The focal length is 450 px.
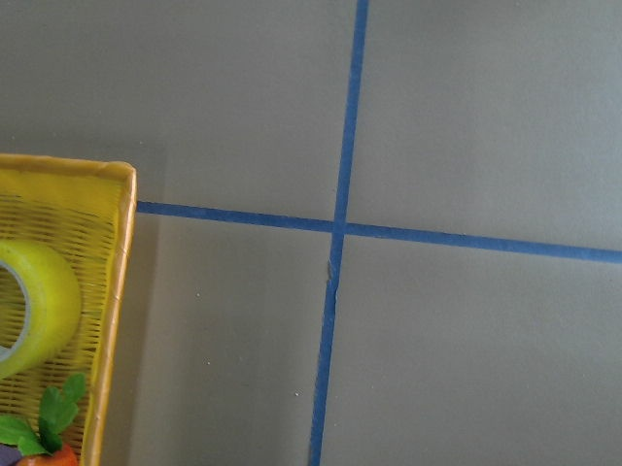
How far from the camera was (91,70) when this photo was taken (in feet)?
1.323

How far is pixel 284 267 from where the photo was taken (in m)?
0.381

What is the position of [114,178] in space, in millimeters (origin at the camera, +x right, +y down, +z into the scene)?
(-146, -39, 331)

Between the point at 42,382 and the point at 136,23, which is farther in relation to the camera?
the point at 136,23

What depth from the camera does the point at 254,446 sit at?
370 mm

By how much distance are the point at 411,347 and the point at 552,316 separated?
11.7cm

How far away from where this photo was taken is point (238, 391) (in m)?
0.374

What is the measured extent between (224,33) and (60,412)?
34.1cm

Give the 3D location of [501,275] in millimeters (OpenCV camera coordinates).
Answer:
(156, 36, 370)

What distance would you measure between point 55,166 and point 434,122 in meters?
0.300

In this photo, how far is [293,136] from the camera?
389mm

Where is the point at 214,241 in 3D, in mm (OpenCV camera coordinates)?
(-84, 8, 385)

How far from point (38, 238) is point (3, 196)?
0.045 m

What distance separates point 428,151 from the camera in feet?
1.250

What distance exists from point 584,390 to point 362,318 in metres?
0.186

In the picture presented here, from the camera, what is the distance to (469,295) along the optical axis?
0.370 meters

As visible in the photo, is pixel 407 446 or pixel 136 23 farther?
pixel 136 23

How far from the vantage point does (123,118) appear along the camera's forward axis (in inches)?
15.68

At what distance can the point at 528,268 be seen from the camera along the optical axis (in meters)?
0.370

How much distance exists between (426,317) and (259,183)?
18.0cm

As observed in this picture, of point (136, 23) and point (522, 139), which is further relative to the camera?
point (136, 23)
